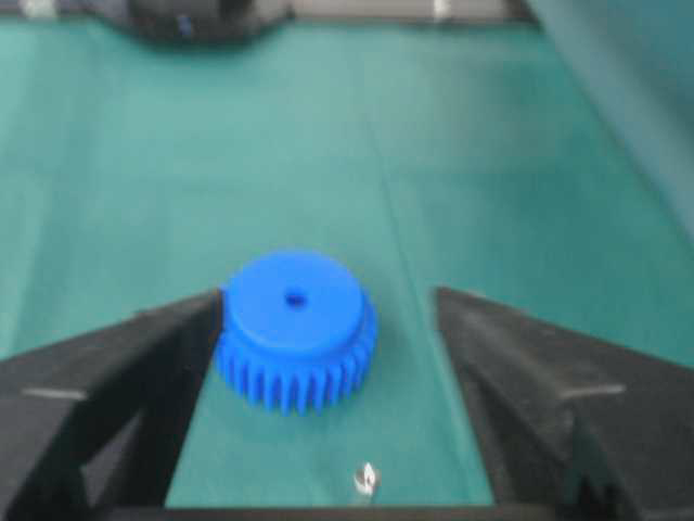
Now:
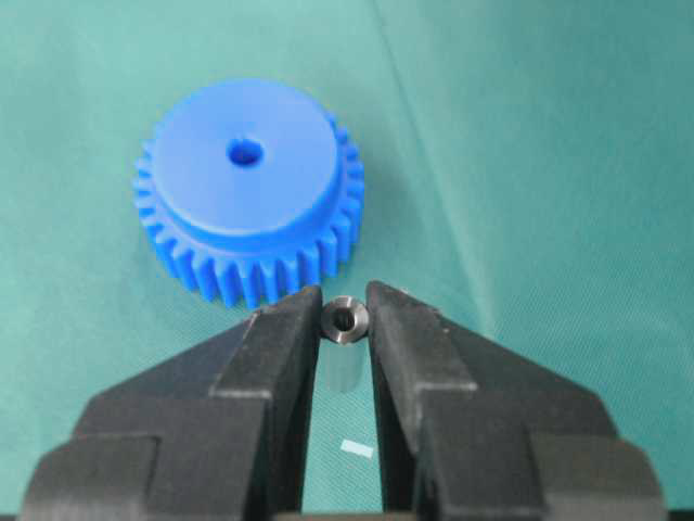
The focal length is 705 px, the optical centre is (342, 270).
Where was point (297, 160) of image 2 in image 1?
[332, 305]
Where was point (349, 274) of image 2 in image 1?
[360, 398]
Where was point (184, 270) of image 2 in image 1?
[241, 377]
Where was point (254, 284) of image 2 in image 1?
[291, 391]
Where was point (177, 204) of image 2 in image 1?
[245, 325]
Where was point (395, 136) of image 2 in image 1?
[400, 305]
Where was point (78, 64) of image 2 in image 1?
[174, 236]
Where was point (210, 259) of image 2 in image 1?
[263, 368]
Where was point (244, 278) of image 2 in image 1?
[286, 383]
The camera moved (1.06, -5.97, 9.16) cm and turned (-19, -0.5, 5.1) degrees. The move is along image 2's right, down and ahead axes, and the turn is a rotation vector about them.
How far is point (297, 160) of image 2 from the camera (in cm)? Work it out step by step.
Match in image 1: (332, 305)
Lens distortion: small
Without the rotation = (332, 305) rotated by (19, 0.5, -5.1) degrees = (330, 67)
Parallax in y = 67 − 160 = -93 px
Pixels from centre = 67 − 270 = -203 px
Depth = (focal length × move down − pixels from centre × move ahead) / parallax = (705 × (-5.97) − (-203) × 9.16) / (-93) = (-4208.85 − (-1859.48)) / (-93) = -2349.37 / (-93) = 25.3 cm
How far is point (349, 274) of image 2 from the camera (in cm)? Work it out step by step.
Match in image 1: (360, 398)
Lens distortion: small
Without the rotation = (360, 398) rotated by (19, 0.5, -5.1) degrees = (367, 160)
Parallax in y = 160 − 274 = -114 px
Pixels from centre = 160 − 270 = -110 px
Depth = (focal length × move down − pixels from centre × move ahead) / parallax = (705 × (-5.97) − (-110) × 9.16) / (-114) = (-4208.85 − (-1007.6)) / (-114) = -3201.25 / (-114) = 28.1 cm
